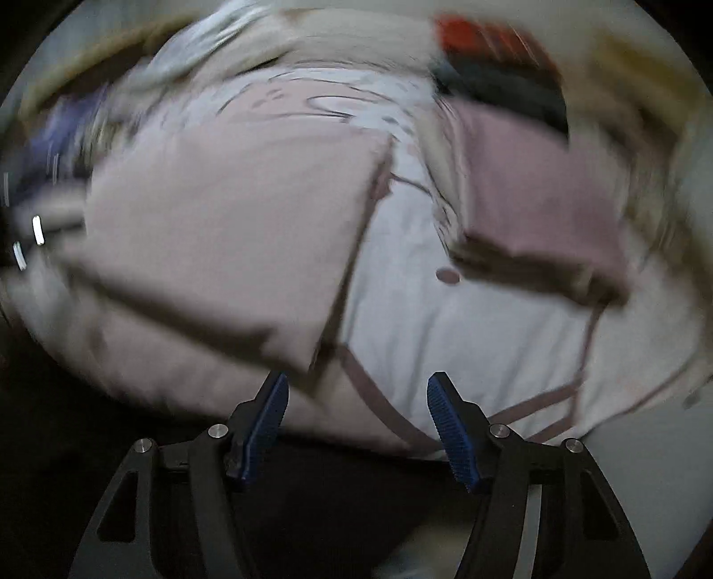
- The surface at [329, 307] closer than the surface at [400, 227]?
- Yes.
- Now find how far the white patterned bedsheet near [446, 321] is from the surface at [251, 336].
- Around 5.4 in.
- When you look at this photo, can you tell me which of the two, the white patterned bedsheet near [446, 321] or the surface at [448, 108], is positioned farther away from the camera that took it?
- The surface at [448, 108].
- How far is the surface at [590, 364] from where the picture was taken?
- Around 6.9 in.
